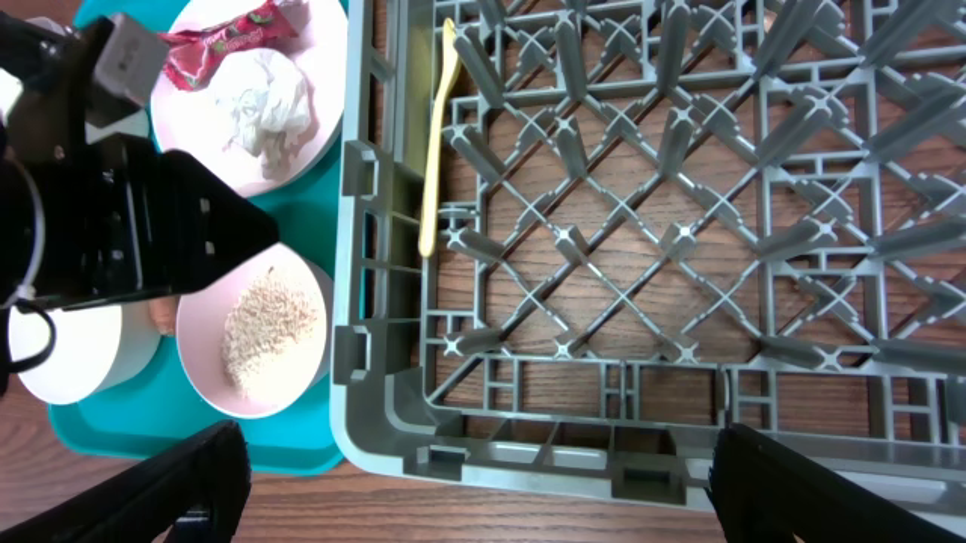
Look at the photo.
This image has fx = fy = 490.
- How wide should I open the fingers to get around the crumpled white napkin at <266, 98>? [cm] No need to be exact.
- 8cm, roughly.
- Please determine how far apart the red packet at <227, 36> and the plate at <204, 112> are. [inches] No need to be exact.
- About 3in, straight-line.
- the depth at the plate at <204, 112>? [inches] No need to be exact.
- It's 15in away.
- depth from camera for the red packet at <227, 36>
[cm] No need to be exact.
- 35cm, roughly.
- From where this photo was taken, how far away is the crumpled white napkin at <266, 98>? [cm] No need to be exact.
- Looks like 35cm.
